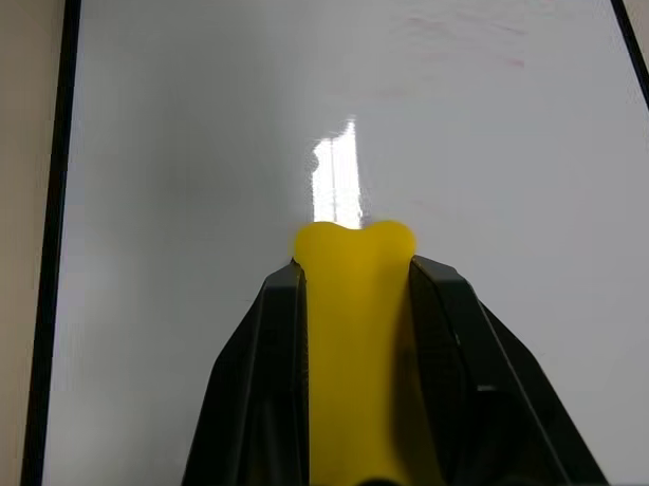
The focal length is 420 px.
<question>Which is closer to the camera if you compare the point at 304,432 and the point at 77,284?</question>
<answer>The point at 304,432</answer>
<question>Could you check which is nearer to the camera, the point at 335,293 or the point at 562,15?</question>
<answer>The point at 335,293</answer>
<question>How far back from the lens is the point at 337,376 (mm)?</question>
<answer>87 mm</answer>
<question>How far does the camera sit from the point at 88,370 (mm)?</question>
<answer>96 mm</answer>
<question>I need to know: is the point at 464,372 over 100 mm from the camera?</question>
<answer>Nope</answer>
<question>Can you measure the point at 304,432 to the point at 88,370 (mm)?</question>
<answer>60 mm</answer>
